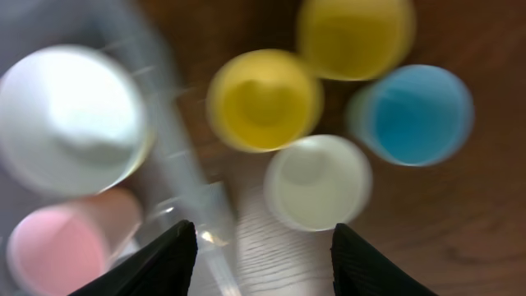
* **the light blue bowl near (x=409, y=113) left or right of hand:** right
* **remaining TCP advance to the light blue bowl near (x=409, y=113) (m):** 0.153
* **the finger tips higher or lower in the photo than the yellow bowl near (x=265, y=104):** lower
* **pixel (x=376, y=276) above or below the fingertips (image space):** below
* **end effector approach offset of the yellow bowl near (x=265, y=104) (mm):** 183
